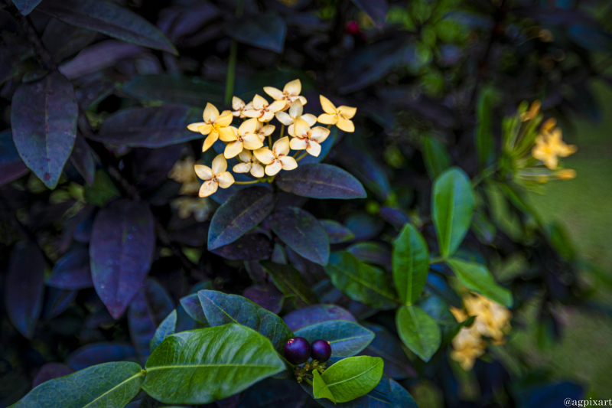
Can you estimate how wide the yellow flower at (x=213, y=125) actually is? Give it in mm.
Around 21 mm
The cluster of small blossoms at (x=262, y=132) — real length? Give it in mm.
Around 77 mm
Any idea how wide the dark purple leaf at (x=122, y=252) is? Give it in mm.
Around 34 mm
